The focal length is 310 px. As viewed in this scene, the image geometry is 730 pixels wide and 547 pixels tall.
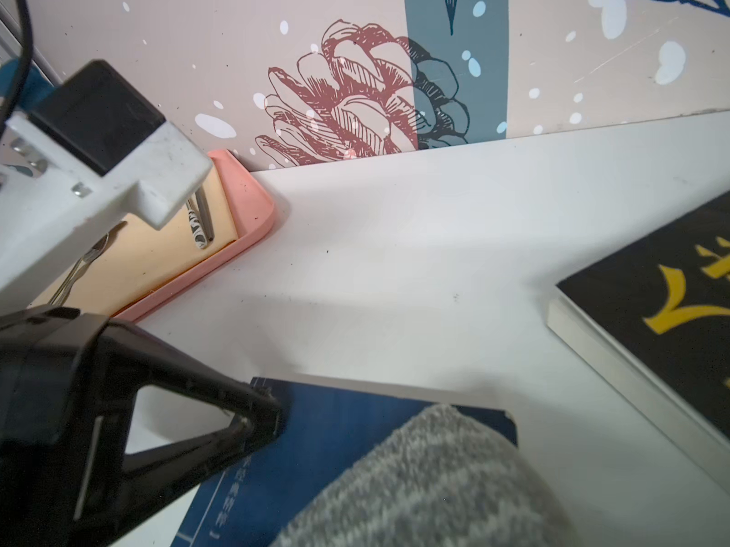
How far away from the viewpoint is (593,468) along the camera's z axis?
0.105 metres

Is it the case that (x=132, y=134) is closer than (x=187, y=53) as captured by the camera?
Yes

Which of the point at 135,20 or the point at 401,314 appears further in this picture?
the point at 135,20

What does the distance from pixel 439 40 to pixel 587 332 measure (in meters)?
0.237

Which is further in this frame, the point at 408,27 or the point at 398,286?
the point at 408,27

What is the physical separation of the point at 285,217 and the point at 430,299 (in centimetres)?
14.4

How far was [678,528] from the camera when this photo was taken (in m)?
0.095

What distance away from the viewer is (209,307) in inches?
7.85

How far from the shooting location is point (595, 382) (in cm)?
12.2

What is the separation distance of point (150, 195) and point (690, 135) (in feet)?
1.074

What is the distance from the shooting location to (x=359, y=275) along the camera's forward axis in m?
0.190

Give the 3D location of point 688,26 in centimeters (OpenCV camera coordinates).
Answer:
(20.5, -14.7, 21.9)

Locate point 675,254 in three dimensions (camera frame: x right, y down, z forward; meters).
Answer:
(0.113, -0.006, 0.125)

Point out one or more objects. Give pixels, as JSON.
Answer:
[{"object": "pink tray", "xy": [251, 198]}]

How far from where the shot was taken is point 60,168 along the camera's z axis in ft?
0.243

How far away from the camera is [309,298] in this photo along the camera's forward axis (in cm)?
18.6

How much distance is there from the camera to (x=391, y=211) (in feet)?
0.780

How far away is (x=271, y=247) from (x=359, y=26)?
0.185 m
